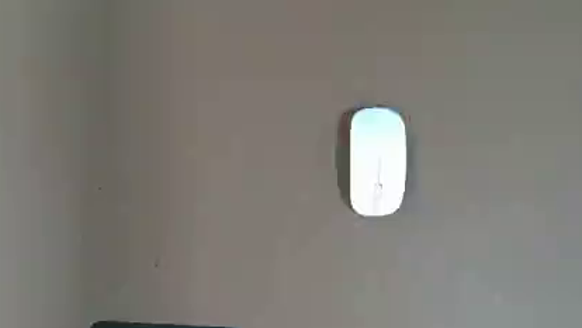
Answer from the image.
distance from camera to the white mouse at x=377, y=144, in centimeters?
It's roughly 57.0 cm from the lens.

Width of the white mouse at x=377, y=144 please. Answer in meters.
Something like 0.058 m.

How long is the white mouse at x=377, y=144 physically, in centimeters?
About 11.4 cm, I think.

